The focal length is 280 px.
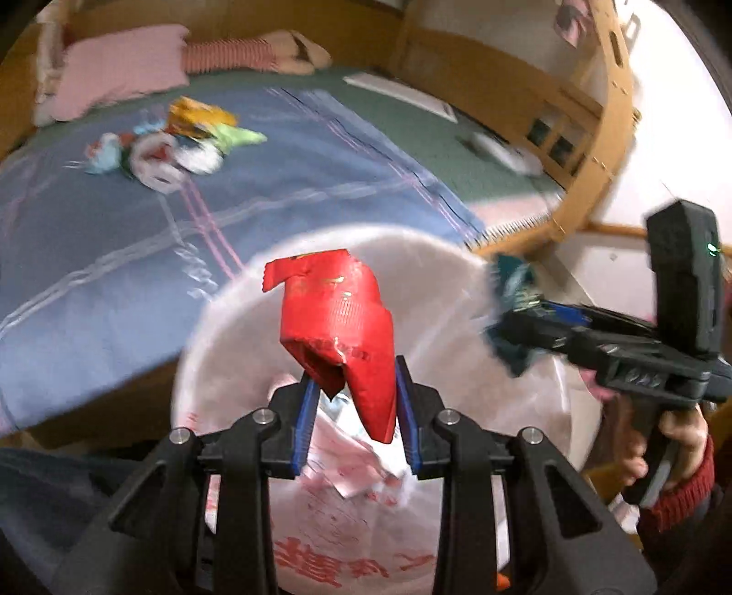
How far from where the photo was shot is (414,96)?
3.493ft

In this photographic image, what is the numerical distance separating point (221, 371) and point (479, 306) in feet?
0.712

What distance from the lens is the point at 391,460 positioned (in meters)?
0.240

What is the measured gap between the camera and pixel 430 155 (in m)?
0.591

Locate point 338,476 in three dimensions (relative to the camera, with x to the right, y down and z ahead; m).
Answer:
(-0.015, 0.161, 0.212)

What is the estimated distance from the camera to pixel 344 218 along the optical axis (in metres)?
0.343

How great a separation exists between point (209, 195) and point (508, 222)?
21.52 inches

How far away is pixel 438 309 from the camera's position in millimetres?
258

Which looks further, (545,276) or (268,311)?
(545,276)

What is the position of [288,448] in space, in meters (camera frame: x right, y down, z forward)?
(-0.018, 0.041, 0.065)

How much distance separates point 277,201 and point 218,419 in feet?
0.847

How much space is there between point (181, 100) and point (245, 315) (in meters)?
0.416

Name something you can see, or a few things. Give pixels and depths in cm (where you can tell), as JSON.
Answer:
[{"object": "blue blanket", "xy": [115, 238]}, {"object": "red sleeve", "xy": [692, 493]}, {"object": "white-lined trash bin", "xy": [215, 330], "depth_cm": 16.4}, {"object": "crumpled red wrapper", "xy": [339, 316], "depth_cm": 8.2}]

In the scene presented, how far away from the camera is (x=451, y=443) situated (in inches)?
2.50

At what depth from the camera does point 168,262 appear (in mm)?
233

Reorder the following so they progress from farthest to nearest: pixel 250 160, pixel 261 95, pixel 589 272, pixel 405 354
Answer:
pixel 589 272 > pixel 261 95 > pixel 250 160 > pixel 405 354

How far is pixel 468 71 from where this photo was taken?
1.046 m

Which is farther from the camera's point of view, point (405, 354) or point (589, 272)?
point (589, 272)
